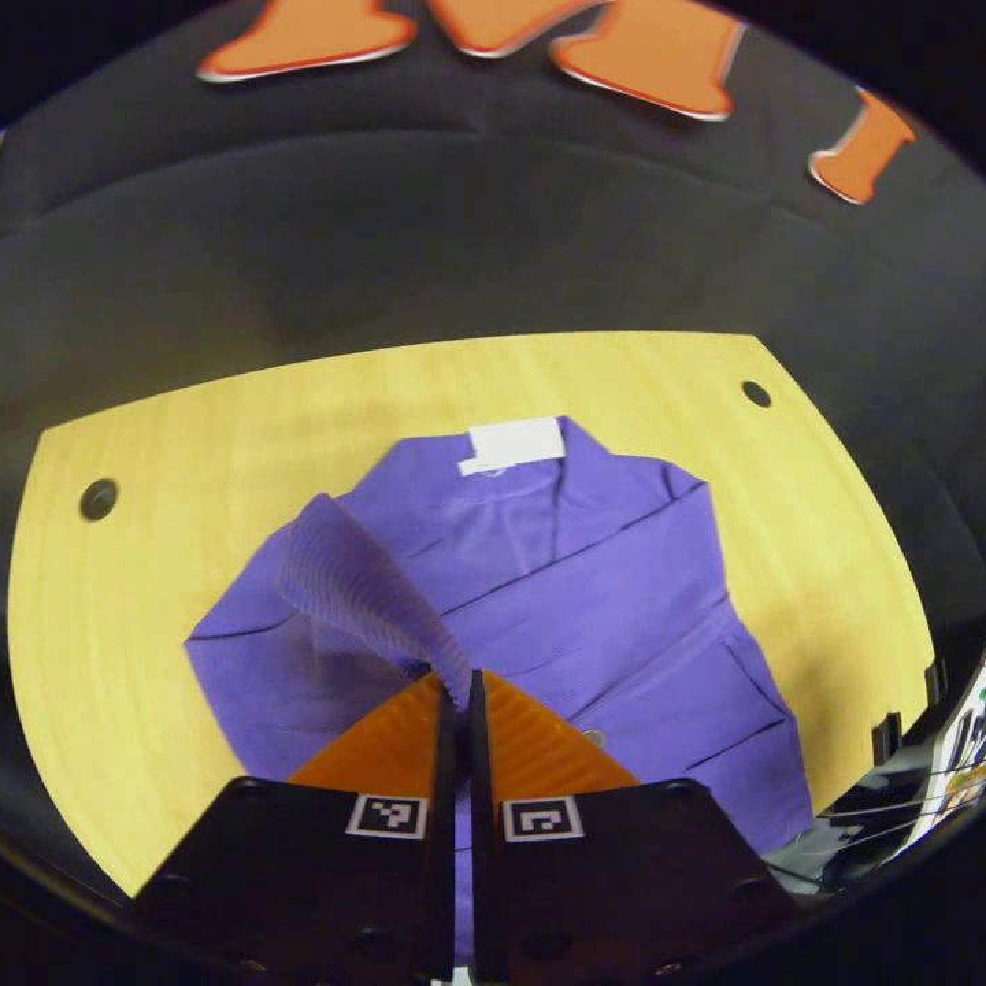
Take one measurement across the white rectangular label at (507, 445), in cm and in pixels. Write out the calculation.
True size ≈ 9.6 cm
Edges: (473, 450), (563, 439)
Size in pixels = √((563 - 473)² + (450 - 439)²) = 91 px
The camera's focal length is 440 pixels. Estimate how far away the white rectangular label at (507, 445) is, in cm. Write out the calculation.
Distance = focal length · true size / size in pixels = 440 · 9.6 / 91 = 46.4 cm
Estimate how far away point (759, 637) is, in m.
0.359
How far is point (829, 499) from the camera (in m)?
0.466
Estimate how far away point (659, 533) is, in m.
0.400
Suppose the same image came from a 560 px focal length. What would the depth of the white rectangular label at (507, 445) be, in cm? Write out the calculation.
Distance = focal length · true size / size in pixels = 560 · 9.6 / 91 = 59.1 cm
